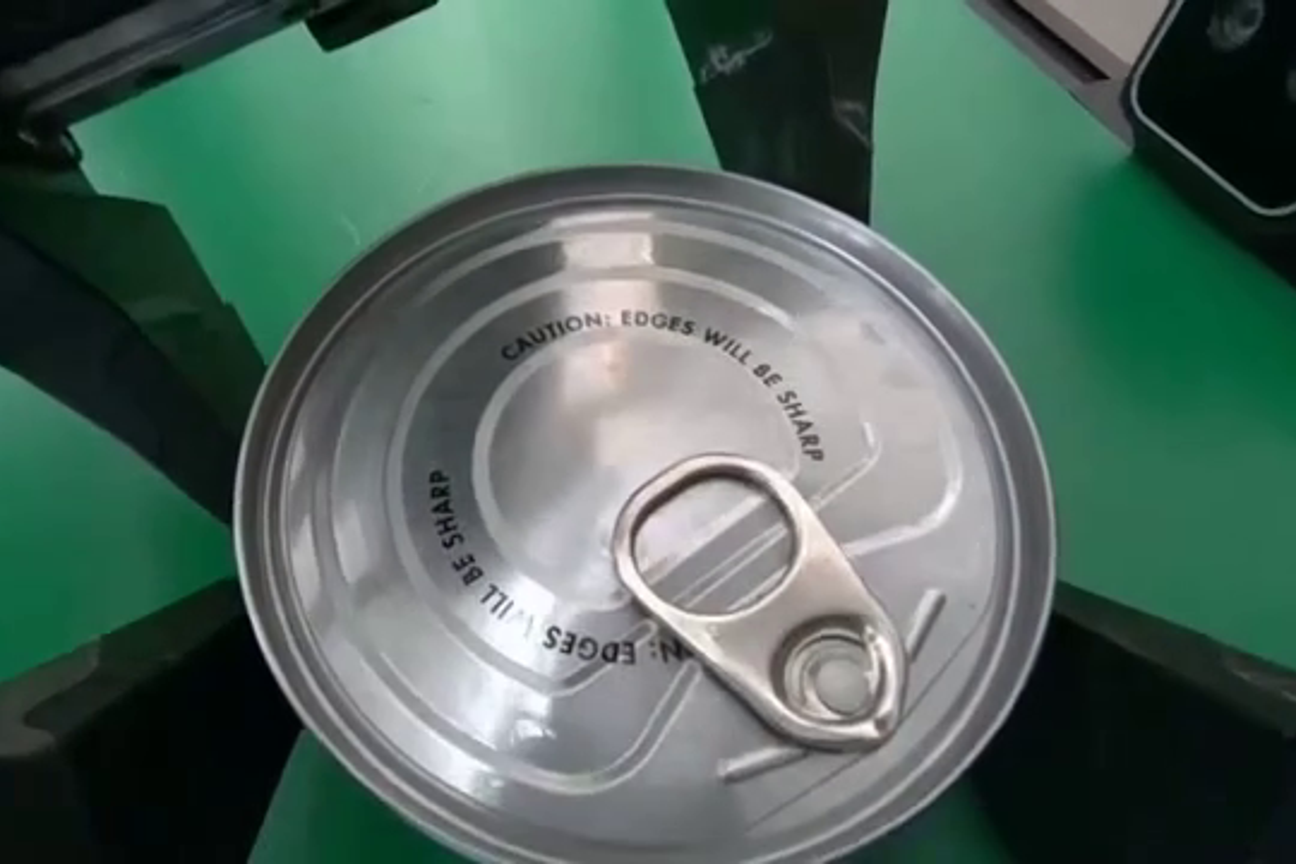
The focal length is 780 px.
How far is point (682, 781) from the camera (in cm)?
7.5
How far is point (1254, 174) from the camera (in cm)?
13.6
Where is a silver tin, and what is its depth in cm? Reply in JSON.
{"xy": [618, 320], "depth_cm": 9.6}
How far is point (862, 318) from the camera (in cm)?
9.3
